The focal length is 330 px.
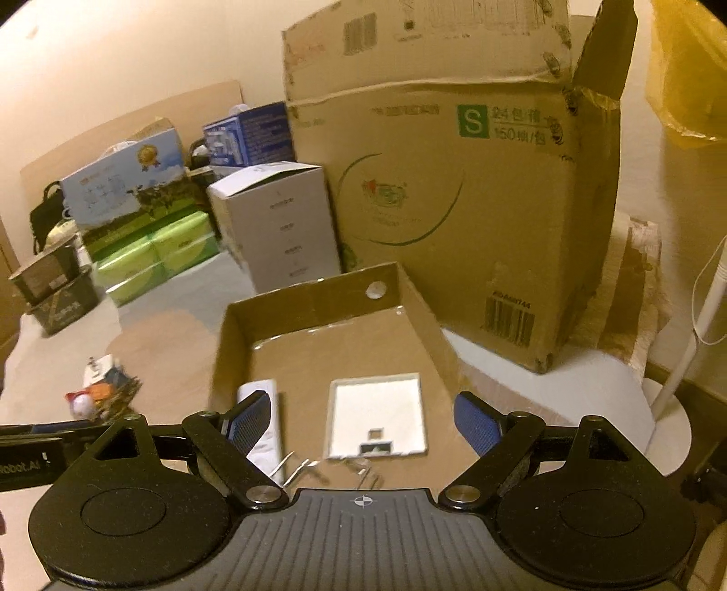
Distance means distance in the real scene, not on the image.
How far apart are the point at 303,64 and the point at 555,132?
0.334m

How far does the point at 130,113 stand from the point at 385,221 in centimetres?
169.3

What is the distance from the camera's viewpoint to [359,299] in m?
0.420

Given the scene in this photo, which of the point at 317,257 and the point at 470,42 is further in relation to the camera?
the point at 317,257

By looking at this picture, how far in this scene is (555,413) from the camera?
272mm

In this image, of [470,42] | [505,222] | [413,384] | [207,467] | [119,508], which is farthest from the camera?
[413,384]

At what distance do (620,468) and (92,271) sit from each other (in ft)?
2.926

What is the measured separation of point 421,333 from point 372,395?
0.092 metres

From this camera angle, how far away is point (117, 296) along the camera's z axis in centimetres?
55.8

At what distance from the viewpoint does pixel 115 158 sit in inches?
19.53

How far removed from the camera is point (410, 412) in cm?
30.4

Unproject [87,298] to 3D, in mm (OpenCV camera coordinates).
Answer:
(-617, -35, 580)

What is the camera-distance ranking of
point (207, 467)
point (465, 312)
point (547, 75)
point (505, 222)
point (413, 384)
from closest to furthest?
point (207, 467), point (547, 75), point (505, 222), point (413, 384), point (465, 312)

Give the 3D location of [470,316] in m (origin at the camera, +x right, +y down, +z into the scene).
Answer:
(0.117, 0.002, 0.353)

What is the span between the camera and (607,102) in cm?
22.1

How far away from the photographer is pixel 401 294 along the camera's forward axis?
41.9 centimetres

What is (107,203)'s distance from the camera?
20.64 inches

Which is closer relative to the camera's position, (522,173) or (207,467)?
(207,467)

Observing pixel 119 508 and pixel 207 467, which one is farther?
pixel 207 467

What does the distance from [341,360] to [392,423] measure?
0.344 feet

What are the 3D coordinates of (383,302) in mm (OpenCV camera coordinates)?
(27, -15, 429)

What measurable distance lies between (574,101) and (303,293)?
34.1 centimetres

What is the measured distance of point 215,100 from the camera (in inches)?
58.31
